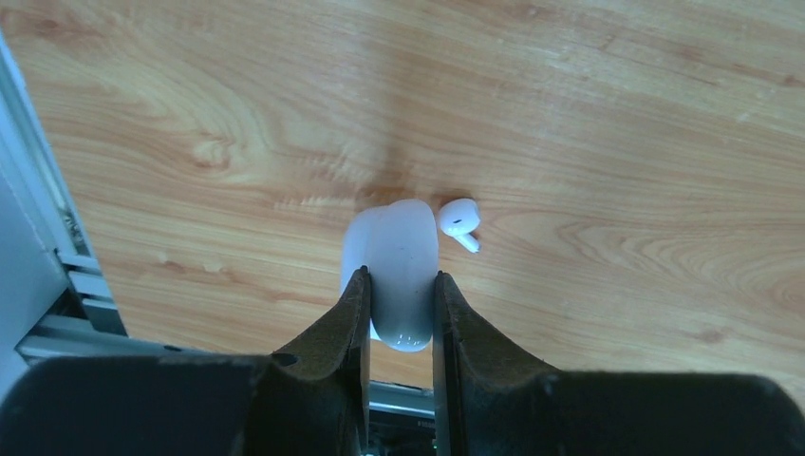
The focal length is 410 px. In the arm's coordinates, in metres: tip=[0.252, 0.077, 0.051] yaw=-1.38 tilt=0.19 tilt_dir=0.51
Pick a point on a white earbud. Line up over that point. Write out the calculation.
White earbud: pixel (459, 218)
Going straight down, the gripper lands at: (406, 279)
Gap right in the image ≈ 0.021 m
Gap up in the image ≈ 0.003 m
Image right, in the arm's axes = (cos(yaw), sin(yaw)) = (cos(-1.38), sin(-1.38)) = (0.190, -0.982)
Image up, in the arm's axes = (-sin(yaw), cos(yaw)) = (0.982, 0.190)
Move = gap right × image right + gap up × image up = 0.021 × (0.190, -0.982) + 0.003 × (0.982, 0.190) = (0.007, -0.020) m
Target = tip + move = (0.252, 0.077) + (0.007, -0.020) = (0.259, 0.057) m
Length of the move = √(0.007² + (-0.020)²) = 0.021 m
Lined up before moving (within 0.02 m)? 0.021 ≥ 0.02, so no
